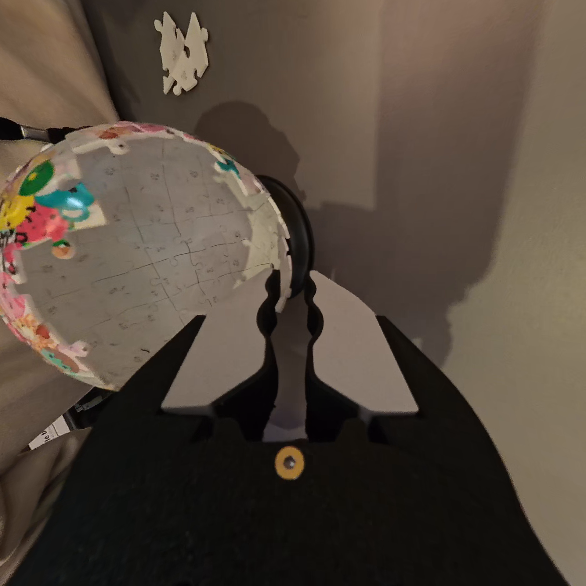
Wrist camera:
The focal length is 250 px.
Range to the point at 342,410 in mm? 67 mm
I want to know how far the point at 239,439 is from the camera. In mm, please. 55 mm
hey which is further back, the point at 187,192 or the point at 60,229 the point at 187,192
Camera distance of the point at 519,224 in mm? 93 mm
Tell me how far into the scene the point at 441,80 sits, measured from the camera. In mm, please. 93 mm
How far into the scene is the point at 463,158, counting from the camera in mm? 97 mm
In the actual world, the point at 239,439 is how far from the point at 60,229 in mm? 82 mm
